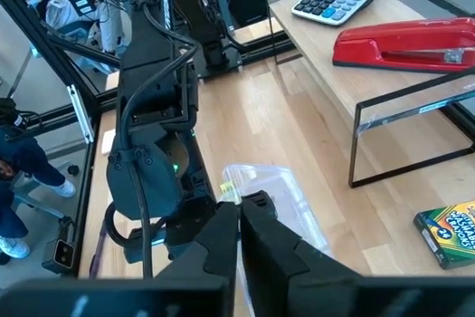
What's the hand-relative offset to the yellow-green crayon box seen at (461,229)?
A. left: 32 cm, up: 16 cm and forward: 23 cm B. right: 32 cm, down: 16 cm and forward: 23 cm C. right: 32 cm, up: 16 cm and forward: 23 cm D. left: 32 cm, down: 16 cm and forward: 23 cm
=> B. right: 32 cm, down: 16 cm and forward: 23 cm
